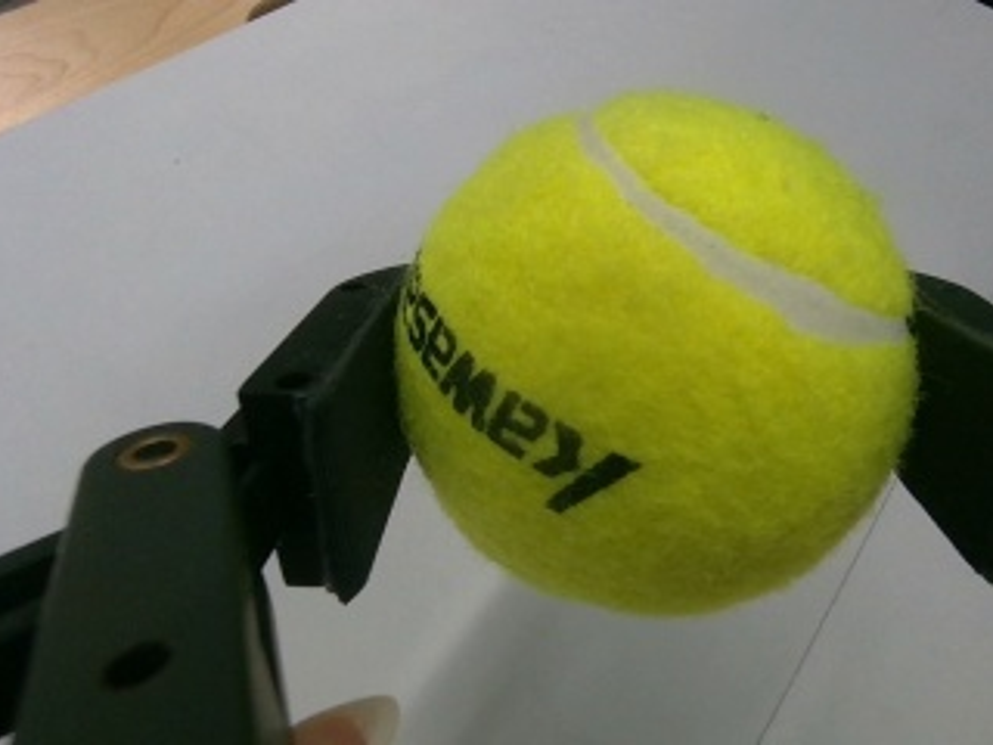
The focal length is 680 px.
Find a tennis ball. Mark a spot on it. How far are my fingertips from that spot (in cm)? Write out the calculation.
Where the fingertips would meet: at (628, 343), depth: about 10.8 cm
Tennis ball: at (656, 349), depth: about 7.0 cm
Forward = object depth - fingertip depth = 7.0 - 10.8 = -3.8 cm
Right of the fingertips: about 0.1 cm
Down from the fingertips: about 0.2 cm
Distance = sqrt(forward^2 + right^2 + down^2) = sqrt((-3.8)^2 + 0.1^2 + 0.2^2) = 3.8 cm
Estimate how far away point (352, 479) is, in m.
0.082
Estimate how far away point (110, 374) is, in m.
0.183
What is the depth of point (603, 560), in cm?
7.9
